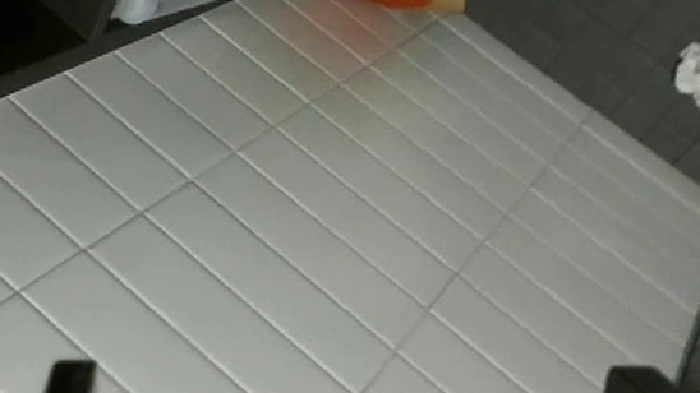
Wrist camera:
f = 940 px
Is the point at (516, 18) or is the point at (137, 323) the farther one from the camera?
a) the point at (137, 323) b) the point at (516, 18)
b)
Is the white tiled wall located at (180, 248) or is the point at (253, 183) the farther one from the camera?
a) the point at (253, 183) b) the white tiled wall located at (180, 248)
a)
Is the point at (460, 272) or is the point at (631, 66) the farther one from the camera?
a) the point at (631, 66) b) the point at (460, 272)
a)
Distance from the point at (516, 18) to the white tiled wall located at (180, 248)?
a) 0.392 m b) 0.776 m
b)
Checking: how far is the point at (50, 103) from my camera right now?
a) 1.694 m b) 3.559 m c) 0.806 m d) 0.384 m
c)
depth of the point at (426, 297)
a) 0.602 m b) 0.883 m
b)
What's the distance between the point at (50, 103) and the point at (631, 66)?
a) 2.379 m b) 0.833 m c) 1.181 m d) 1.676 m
b)
